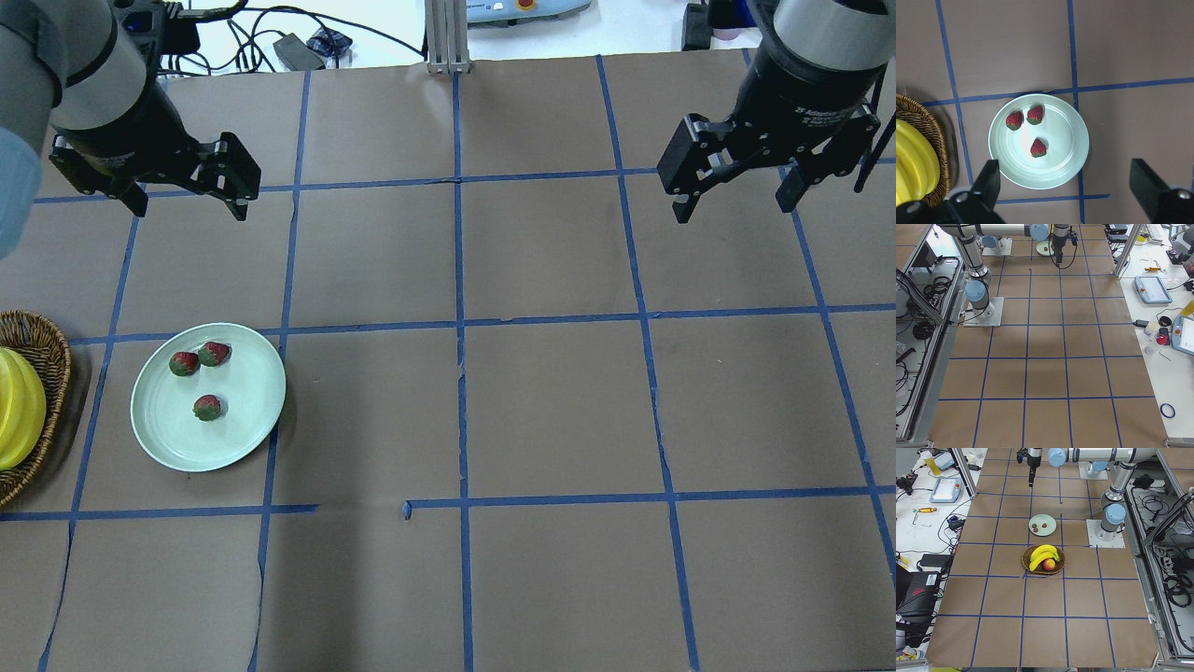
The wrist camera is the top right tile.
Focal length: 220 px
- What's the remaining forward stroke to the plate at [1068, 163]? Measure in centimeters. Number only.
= 27.3
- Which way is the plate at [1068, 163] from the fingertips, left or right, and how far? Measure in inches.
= right by 0.9
